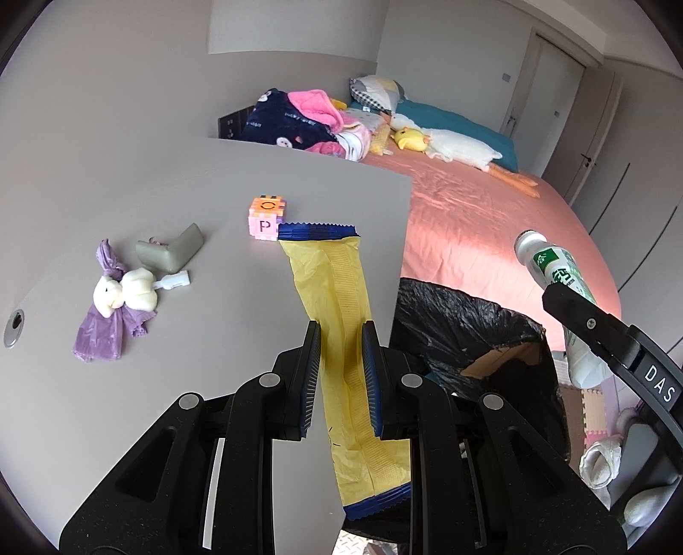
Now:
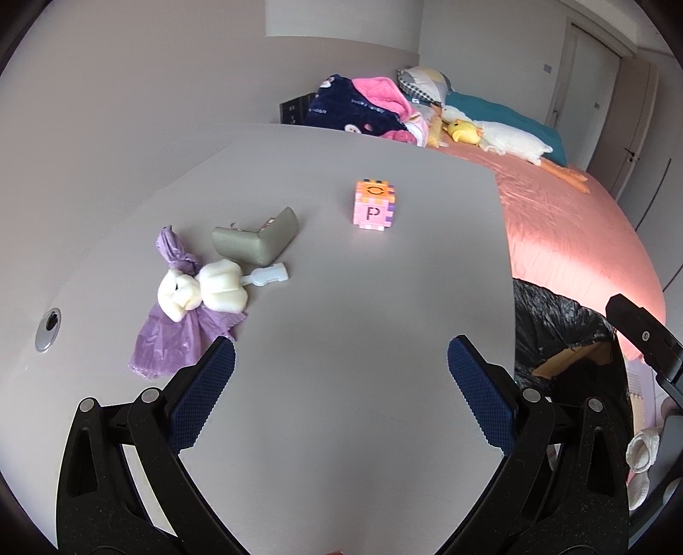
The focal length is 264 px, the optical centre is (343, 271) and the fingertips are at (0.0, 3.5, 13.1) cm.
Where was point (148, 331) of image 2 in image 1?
[86, 325]
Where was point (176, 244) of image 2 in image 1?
[110, 255]
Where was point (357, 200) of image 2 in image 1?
[250, 214]
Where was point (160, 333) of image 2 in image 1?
[95, 327]
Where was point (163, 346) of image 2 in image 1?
[96, 336]
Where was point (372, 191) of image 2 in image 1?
[265, 206]
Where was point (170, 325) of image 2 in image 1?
[102, 320]
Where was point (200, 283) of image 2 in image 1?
[123, 287]
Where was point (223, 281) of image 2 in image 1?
[139, 285]
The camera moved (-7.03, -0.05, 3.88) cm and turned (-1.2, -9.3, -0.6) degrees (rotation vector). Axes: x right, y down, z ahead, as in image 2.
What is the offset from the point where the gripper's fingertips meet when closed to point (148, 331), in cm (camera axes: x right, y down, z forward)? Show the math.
In image 1: (86, 325)
Lens distortion: too large to triangulate
Estimated depth ≈ 16.3 cm
Right of the camera ≈ -15.5 cm
Down from the camera ≈ 4.8 cm
From the fingertips = (right, down, depth) − fingertips = (-15.5, 4.8, 16.3) − (0.0, 3.5, 13.1) = (-15.5, 1.3, 3.2) cm
Between the fingers? no
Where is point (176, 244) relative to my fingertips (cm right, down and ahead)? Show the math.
In image 1: (110, 255)
Lens distortion: too large to triangulate
Estimated depth ≈ 21.7 cm
Right of the camera ≈ -16.1 cm
Down from the camera ≈ -2.6 cm
From the fingertips = (right, down, depth) − fingertips = (-16.1, -2.6, 21.7) − (0.0, 3.5, 13.1) = (-16.1, -6.1, 8.6) cm
Between the fingers? no
